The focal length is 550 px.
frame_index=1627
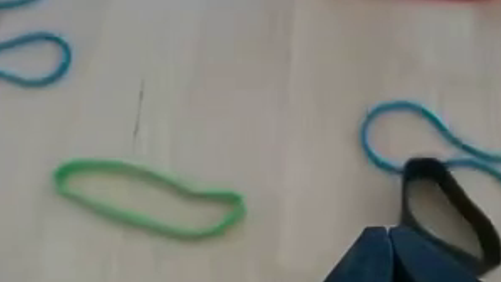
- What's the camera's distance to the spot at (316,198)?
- 0.229 metres.
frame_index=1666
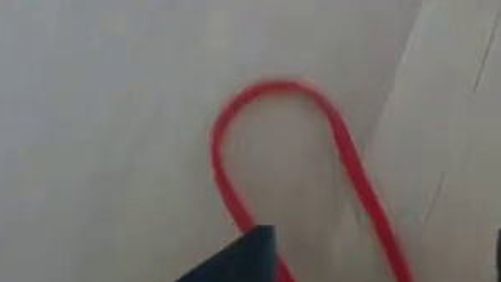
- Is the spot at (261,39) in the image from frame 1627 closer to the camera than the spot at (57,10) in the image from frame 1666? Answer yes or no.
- No.
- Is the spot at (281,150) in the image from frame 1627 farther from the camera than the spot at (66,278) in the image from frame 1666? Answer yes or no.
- Yes.
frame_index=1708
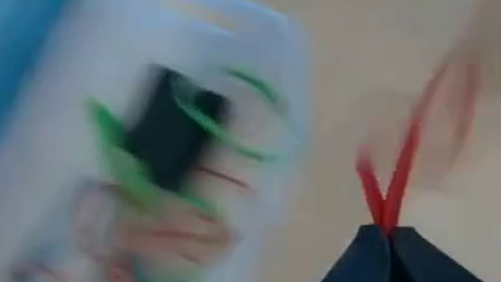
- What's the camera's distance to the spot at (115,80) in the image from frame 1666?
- 0.124 metres.
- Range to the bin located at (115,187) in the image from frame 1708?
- 0.313 metres.
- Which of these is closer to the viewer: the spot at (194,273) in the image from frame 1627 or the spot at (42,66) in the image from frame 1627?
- The spot at (194,273) in the image from frame 1627.
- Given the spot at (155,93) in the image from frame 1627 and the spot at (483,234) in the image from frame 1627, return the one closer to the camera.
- The spot at (483,234) in the image from frame 1627.
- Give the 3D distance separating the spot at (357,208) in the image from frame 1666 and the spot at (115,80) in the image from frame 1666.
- 0.060 metres.
